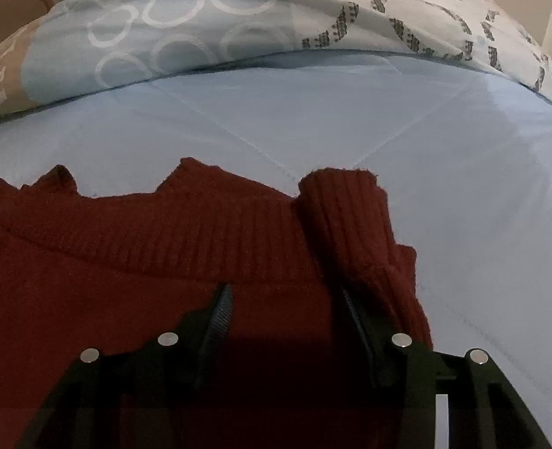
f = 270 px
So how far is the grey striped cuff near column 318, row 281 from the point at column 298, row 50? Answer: Can't see any grey striped cuff
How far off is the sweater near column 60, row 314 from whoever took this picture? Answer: 11.9 cm
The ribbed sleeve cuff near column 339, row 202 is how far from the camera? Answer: 11.5 cm
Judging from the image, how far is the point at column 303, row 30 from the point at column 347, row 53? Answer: 6.4 cm
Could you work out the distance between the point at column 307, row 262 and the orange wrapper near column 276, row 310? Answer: Not in the image
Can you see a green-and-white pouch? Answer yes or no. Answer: No
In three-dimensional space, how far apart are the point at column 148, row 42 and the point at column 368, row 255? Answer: 36.9 cm
